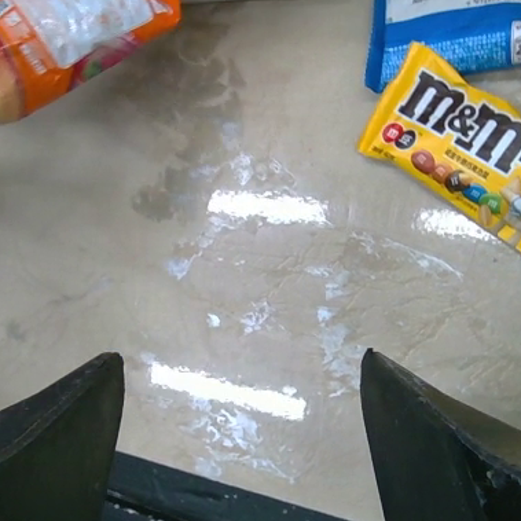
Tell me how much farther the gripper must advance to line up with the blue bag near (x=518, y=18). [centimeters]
20 cm

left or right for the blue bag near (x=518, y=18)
right

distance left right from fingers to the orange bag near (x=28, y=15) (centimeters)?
left 11 cm

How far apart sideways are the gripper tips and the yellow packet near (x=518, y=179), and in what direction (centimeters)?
right 14 cm

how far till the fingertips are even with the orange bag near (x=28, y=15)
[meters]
0.22 m

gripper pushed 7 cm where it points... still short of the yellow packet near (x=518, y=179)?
yes

